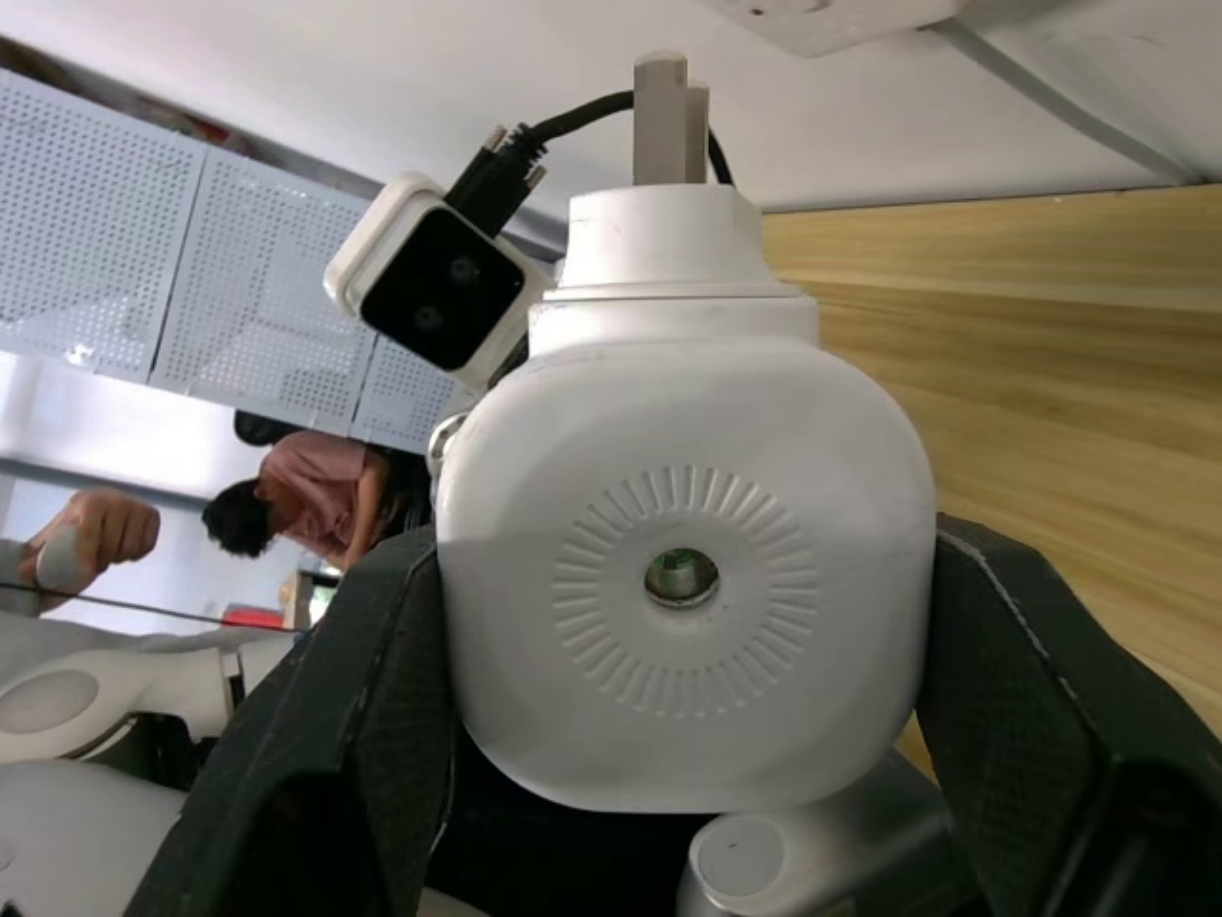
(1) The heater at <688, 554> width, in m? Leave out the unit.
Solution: 0.055
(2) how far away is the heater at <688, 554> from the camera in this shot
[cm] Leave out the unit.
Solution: 8.6
